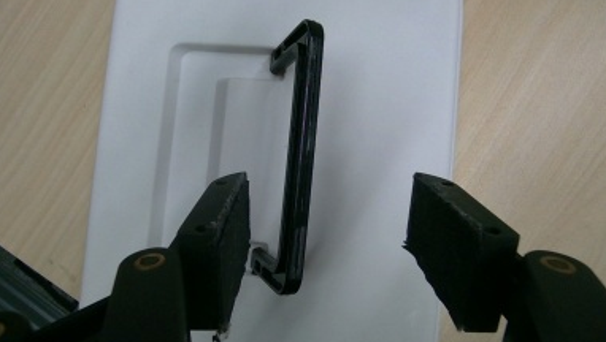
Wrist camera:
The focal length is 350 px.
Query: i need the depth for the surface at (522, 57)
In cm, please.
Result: About 18.8 cm.
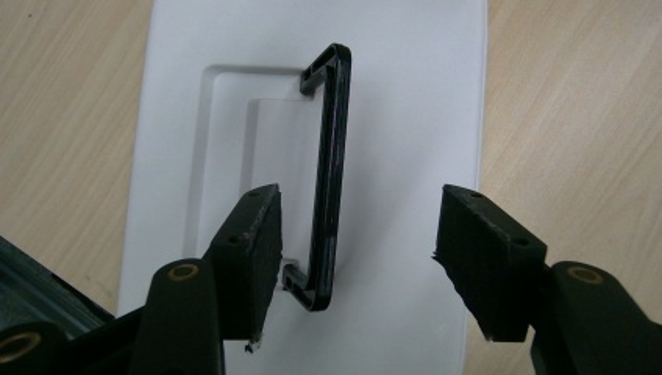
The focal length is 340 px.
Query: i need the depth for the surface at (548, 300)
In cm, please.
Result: About 6.6 cm.
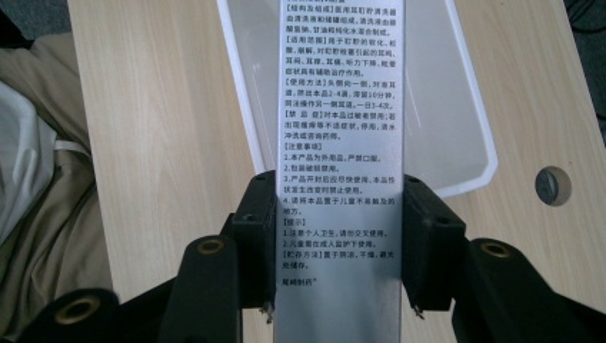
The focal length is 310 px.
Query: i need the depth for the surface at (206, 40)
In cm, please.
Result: About 35.1 cm.
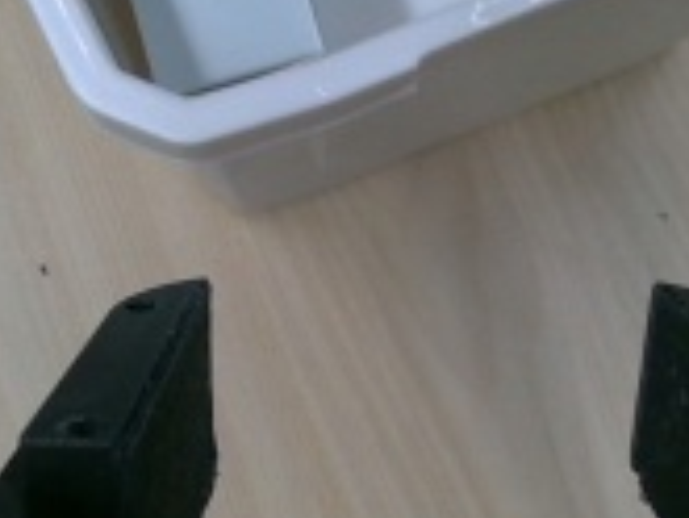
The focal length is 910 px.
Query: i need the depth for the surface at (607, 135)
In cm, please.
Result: About 28.2 cm.
